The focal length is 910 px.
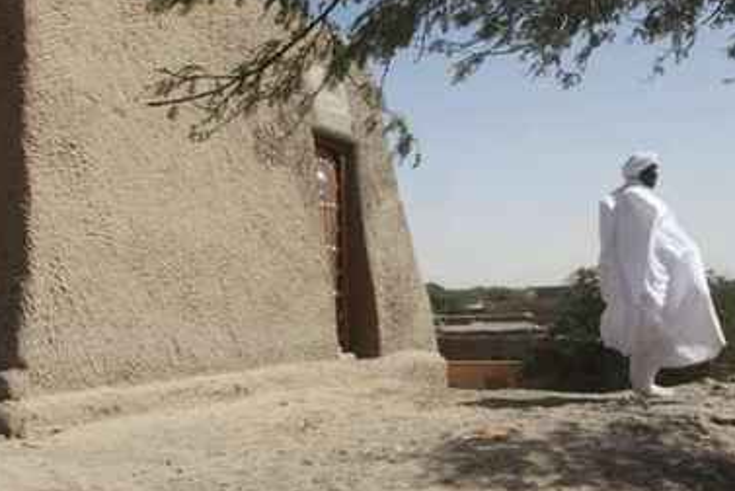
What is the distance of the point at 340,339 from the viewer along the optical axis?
25.4 feet

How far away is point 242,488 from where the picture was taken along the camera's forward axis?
140 inches

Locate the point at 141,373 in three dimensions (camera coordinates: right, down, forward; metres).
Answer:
(-1.26, 0.72, 4.97)

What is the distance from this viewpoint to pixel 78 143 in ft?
15.6

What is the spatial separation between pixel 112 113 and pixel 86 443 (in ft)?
6.34

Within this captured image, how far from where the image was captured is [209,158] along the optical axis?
233 inches

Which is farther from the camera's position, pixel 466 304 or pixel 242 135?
pixel 466 304

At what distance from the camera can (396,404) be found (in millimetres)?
5998

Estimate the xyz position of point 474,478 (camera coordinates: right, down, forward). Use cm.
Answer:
(42, 94, 372)

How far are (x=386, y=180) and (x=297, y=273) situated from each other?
86.5 inches

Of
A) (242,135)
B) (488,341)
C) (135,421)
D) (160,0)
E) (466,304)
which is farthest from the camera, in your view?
(466,304)

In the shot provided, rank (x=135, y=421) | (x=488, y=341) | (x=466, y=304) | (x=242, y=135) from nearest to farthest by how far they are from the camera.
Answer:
(x=135, y=421) → (x=242, y=135) → (x=488, y=341) → (x=466, y=304)

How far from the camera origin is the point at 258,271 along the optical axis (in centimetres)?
624

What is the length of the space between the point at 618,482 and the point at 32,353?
2682 mm

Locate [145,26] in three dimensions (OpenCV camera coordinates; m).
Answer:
(-1.39, -1.38, 5.55)

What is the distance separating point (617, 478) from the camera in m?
3.83

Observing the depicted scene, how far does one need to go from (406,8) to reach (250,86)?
755 millimetres

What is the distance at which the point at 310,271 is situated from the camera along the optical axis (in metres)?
6.93

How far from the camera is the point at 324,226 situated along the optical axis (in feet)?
24.5

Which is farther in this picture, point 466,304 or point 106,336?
point 466,304

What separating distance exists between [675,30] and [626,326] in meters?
2.53

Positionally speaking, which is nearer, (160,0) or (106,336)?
(160,0)

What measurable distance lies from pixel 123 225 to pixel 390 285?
3.53 metres
